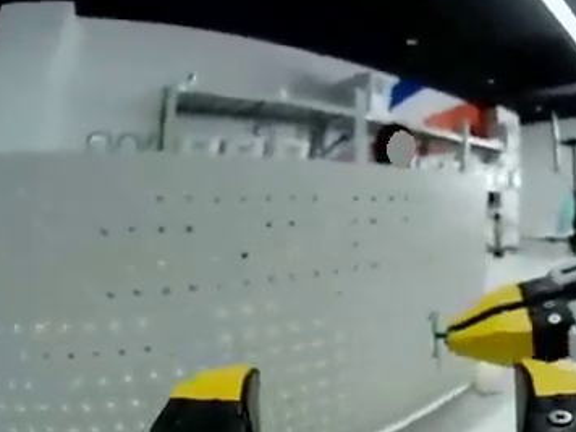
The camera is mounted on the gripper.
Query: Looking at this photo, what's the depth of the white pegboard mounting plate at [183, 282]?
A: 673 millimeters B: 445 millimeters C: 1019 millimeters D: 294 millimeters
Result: D: 294 millimeters
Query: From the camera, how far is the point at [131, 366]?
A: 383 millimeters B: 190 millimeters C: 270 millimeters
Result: C: 270 millimeters
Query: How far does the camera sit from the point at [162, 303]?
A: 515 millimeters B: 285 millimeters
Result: B: 285 millimeters
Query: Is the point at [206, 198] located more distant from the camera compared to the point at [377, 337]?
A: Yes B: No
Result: B: No
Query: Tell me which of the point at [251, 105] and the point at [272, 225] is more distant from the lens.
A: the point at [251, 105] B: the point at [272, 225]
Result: A: the point at [251, 105]
